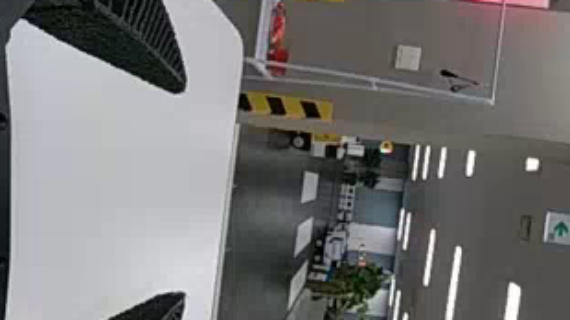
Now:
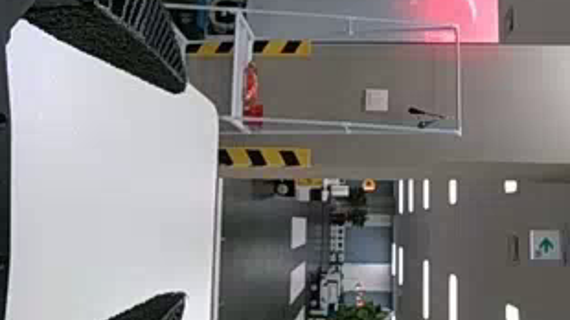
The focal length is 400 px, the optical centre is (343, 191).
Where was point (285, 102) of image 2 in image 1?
[312, 50]
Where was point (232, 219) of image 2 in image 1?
[246, 167]
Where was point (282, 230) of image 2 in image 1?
[293, 183]
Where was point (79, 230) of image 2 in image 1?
[72, 162]
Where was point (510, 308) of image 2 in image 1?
[513, 286]
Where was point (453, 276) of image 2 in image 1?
[459, 248]
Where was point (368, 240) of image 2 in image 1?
[377, 202]
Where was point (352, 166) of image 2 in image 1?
[373, 126]
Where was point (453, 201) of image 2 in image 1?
[469, 173]
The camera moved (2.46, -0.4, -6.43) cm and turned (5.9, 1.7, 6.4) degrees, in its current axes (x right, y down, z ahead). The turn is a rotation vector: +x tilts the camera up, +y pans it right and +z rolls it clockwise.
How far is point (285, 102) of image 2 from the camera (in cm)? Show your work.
Match in image 1: (312, 50)
Lens distortion: small
Corrected for the turn = (312, 50) rotated by (-5.9, -1.7, -6.4) degrees = (288, 99)
Disparity in x = 288 - 285 = 3 px, too small to triangulate
Estimated depth ≈ 223.5 cm
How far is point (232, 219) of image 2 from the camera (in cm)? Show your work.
Match in image 1: (246, 167)
Lens distortion: small
Corrected for the turn = (246, 167) rotated by (-5.9, -1.7, -6.4) degrees = (234, 220)
Disparity in x = 234 - 232 = 2 px, too small to triangulate
Estimated depth ≈ 372.5 cm
